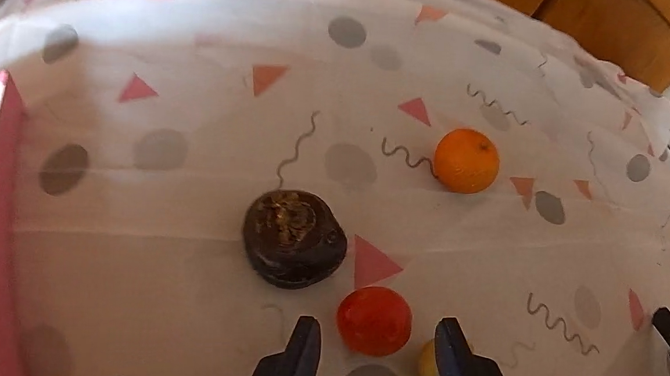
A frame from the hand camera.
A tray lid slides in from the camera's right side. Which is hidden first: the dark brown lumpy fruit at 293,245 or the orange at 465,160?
the orange
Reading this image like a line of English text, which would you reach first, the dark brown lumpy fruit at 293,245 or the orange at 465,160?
the dark brown lumpy fruit
